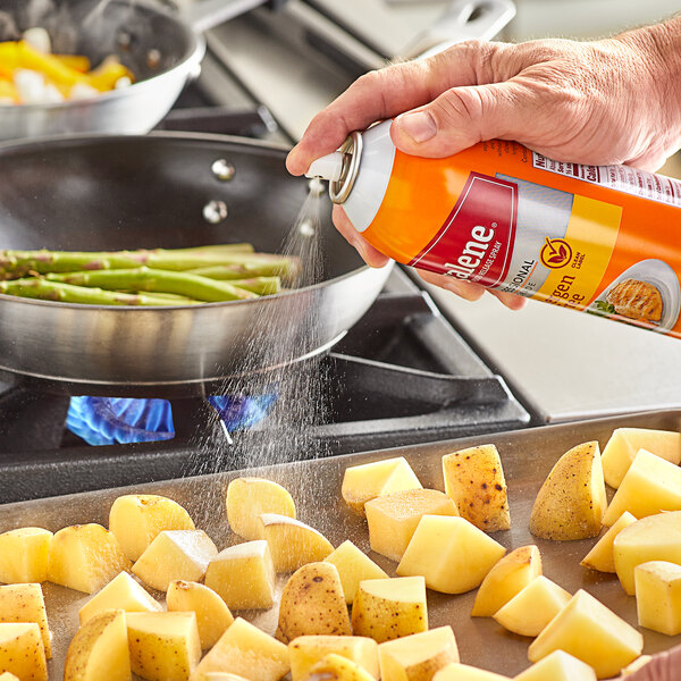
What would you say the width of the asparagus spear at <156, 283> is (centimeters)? 1.3
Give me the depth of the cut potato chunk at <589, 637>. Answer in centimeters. 64.5
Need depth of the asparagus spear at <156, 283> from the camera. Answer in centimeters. 91.6
